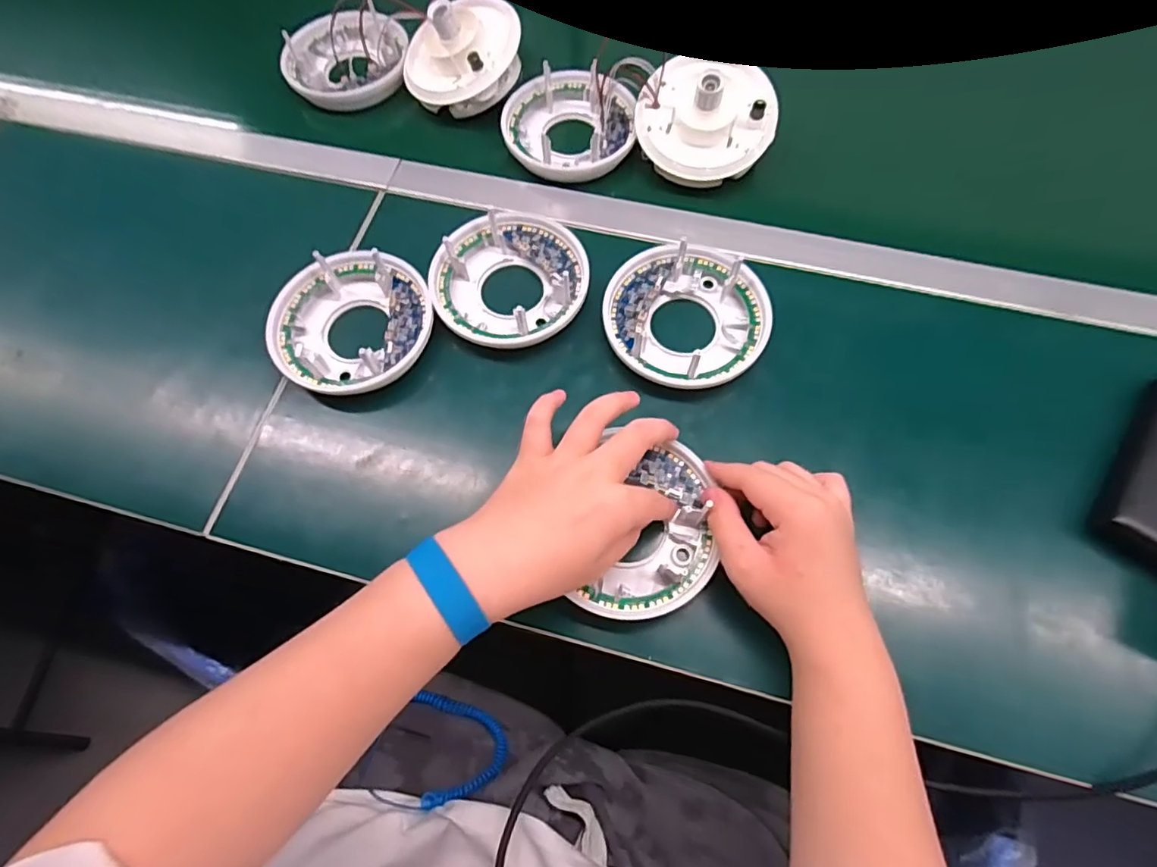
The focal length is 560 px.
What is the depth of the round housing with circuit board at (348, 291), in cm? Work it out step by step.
Opposite edges: (266, 322), (432, 322)
Real size ≈ 13.8 cm
Size in the image = 432 - 266 = 166 px
Distance from the camera = focal length * real size / size in the image = 560 * 13.8 / 166 = 46.6 cm
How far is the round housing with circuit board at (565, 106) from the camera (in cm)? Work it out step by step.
Opposite edges: (500, 122), (633, 123)
Real size ≈ 13.0 cm
Size in the image = sqrt((633 - 500)^2 + (123 - 122)^2) = 133 px
Distance from the camera = focal length * real size / size in the image = 560 * 13.0 / 133 = 54.7 cm
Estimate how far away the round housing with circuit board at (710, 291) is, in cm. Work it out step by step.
Opposite edges: (602, 314), (772, 314)
Real size ≈ 14.0 cm
Size in the image = 772 - 602 = 170 px
Distance from the camera = focal length * real size / size in the image = 560 * 14.0 / 170 = 46.1 cm
